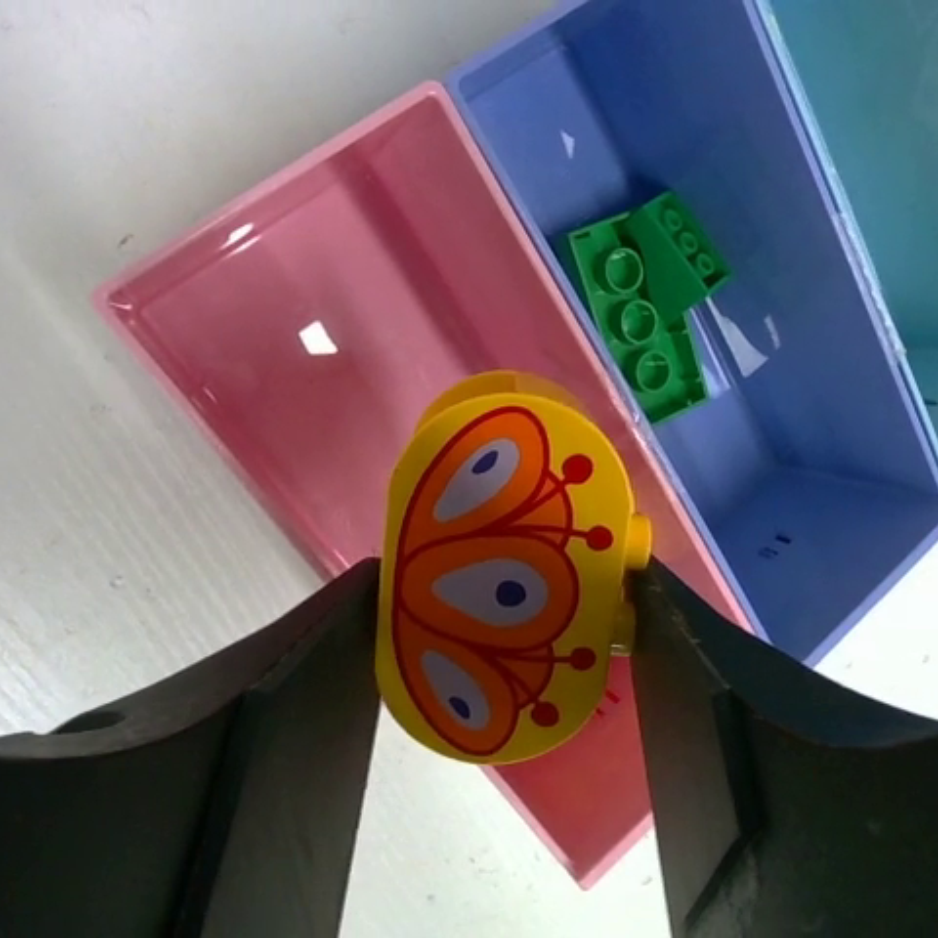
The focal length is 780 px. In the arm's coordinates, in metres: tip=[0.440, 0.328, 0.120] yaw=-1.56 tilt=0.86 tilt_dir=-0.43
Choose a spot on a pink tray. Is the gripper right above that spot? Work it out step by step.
Pink tray: at (378, 274)
Going straight down, the gripper lands at: (508, 574)
Error right in the picture ≈ -0.003 m
Error up in the picture ≈ 0.066 m
Picture right, in the arm's axes = (cos(yaw), sin(yaw)) = (cos(-1.56), sin(-1.56)) = (0.011, -1.000)
Picture up, in the arm's axes = (-sin(yaw), cos(yaw)) = (1.000, 0.011)
Move = error right × picture right + error up × picture up = -0.003 × (0.011, -1.000) + 0.066 × (1.000, 0.011) = (0.066, 0.004) m
Target = tip + move = (0.440, 0.328) + (0.066, 0.004) = (0.506, 0.332) m
Distance to move = √(0.066² + 0.004²) = 0.066 m
Lined up (within 0.02 m)? 0.066 ≥ 0.02, so no
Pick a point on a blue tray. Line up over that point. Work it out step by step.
Blue tray: at (620, 102)
Going straight down, the gripper lands at: (508, 574)
Error right in the picture ≈ 0.065 m
Error up in the picture ≈ 0.115 m
Picture right, in the arm's axes = (cos(yaw), sin(yaw)) = (cos(-1.56), sin(-1.56)) = (0.011, -1.000)
Picture up, in the arm's axes = (-sin(yaw), cos(yaw)) = (1.000, 0.011)
Move = error right × picture right + error up × picture up = 0.065 × (0.011, -1.000) + 0.115 × (1.000, 0.011) = (0.116, -0.064) m
Target = tip + move = (0.440, 0.328) + (0.116, -0.064) = (0.556, 0.264) m
Distance to move = √(0.116² + (-0.064)²) = 0.132 m
Lined up already (within 0.02 m)? 0.132 ≥ 0.02, so no
